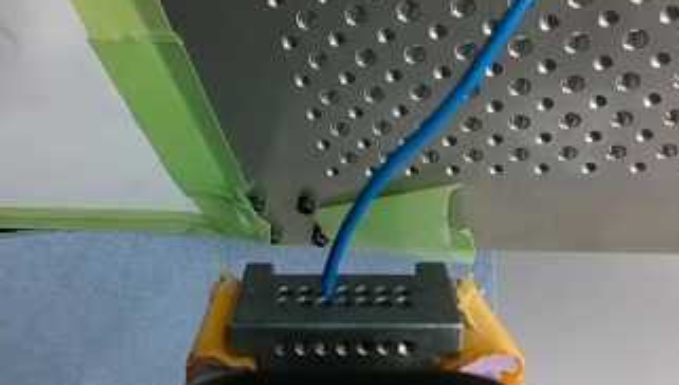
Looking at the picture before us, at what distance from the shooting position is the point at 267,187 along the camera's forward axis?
34.7cm

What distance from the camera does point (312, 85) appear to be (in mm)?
283

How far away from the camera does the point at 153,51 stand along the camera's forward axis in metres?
0.285

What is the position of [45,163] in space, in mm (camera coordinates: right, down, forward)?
(-172, -17, 374)

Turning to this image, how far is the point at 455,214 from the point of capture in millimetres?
342

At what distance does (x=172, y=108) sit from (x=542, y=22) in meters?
0.174

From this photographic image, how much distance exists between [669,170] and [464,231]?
106mm

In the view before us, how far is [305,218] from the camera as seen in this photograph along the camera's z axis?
0.361 m

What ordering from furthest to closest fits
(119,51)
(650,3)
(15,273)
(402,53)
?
(15,273)
(119,51)
(402,53)
(650,3)

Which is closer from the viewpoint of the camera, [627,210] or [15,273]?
[627,210]

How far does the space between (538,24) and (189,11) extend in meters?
0.138

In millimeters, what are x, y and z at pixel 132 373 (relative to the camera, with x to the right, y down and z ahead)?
(-172, 150, 524)

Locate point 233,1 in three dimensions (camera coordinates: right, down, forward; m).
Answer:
(-0.042, -0.076, 0.256)

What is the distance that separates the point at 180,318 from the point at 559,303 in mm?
313

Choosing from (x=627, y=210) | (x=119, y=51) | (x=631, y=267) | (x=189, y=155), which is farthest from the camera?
(x=631, y=267)

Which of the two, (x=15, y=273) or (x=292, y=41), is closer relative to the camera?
(x=292, y=41)

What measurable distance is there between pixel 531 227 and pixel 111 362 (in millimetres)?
362

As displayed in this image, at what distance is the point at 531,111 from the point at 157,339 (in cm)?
35.2

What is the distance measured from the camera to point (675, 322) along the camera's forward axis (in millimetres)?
529

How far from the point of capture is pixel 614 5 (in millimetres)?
231

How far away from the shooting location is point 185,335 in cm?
49.4

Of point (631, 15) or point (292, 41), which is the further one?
point (292, 41)

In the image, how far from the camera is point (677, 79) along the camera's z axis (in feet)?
0.831
